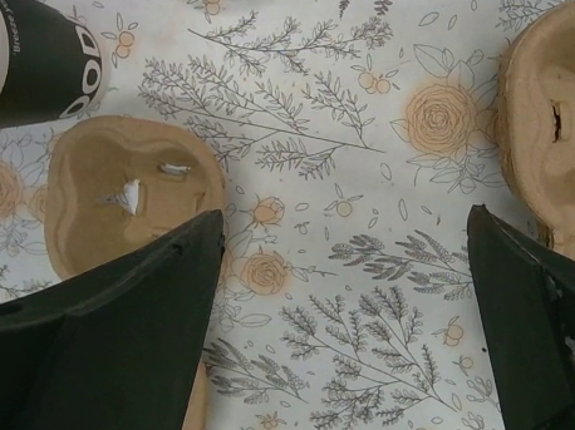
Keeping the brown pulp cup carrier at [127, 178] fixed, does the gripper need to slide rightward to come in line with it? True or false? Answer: false
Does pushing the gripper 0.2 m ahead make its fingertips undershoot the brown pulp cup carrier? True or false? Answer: false
